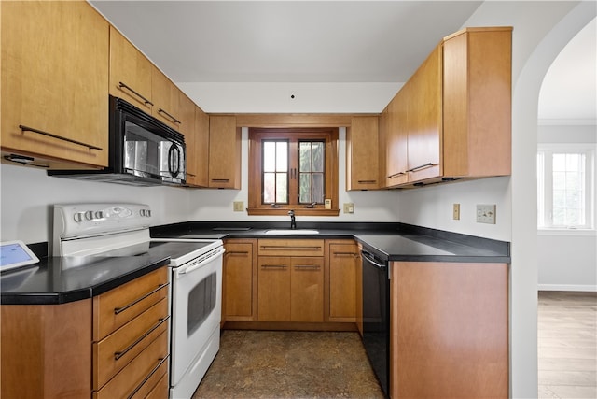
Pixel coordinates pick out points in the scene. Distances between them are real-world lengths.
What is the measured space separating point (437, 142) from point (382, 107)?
1550mm

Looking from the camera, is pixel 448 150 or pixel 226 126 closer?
pixel 448 150

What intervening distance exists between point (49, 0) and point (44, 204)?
37.6 inches

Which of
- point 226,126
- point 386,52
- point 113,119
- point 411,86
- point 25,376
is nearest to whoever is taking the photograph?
point 25,376

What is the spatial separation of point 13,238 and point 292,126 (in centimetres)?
231

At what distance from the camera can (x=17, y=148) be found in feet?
3.21

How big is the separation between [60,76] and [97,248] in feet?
3.22

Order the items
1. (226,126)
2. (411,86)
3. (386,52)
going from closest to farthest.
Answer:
(411,86) → (386,52) → (226,126)

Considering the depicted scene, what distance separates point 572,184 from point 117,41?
5.44 meters

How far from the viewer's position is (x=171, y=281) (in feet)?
5.02

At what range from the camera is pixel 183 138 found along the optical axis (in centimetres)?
224

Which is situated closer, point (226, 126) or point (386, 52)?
point (386, 52)

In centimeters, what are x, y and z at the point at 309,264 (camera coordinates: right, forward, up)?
(10, 261, -61)

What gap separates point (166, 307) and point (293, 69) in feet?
7.48

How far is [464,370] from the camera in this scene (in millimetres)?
1509

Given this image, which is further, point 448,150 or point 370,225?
point 370,225

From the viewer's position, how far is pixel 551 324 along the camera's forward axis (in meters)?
2.78

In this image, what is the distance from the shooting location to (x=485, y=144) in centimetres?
148

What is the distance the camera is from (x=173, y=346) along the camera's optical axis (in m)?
1.53

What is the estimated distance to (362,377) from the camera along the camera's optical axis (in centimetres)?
194

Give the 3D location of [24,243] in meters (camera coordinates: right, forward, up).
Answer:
(-1.32, 1.35, -0.21)

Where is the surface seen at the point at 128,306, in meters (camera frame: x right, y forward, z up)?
(-0.70, 1.15, -0.44)

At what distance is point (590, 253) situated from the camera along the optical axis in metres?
3.82
